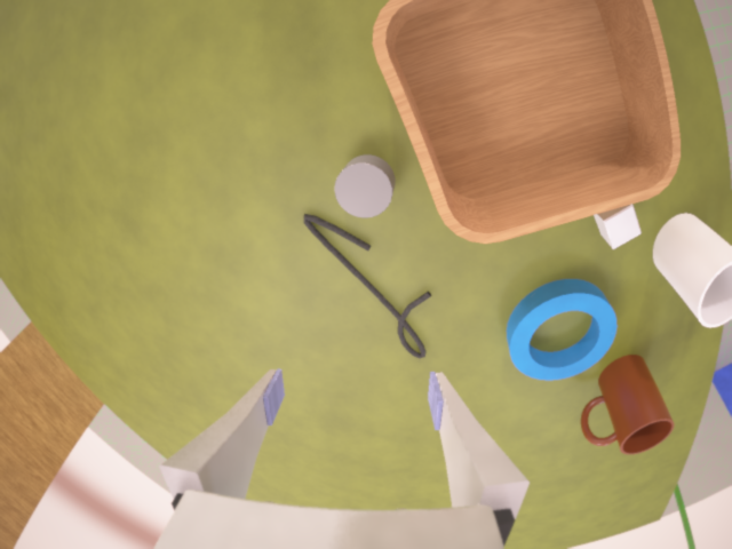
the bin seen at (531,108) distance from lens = 23.3 centimetres
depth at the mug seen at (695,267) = 20.7 centimetres
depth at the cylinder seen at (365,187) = 26.5 centimetres
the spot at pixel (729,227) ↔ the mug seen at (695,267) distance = 12.1 centimetres
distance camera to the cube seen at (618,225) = 24.0 centimetres
